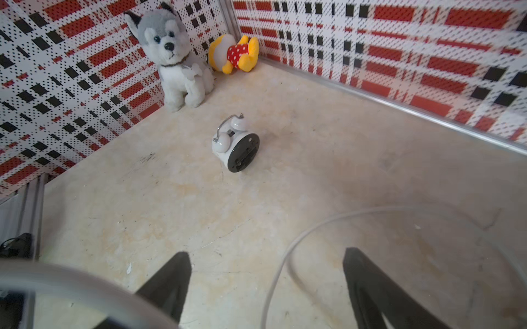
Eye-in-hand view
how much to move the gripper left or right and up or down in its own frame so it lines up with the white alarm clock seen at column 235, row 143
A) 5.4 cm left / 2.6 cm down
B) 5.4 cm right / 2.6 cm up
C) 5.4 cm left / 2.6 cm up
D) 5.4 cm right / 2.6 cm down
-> A)
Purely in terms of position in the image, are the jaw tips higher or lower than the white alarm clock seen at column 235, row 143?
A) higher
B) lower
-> B)
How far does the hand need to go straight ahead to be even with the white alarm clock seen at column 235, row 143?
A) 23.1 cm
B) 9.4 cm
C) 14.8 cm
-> A)
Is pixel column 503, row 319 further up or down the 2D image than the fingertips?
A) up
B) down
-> B)
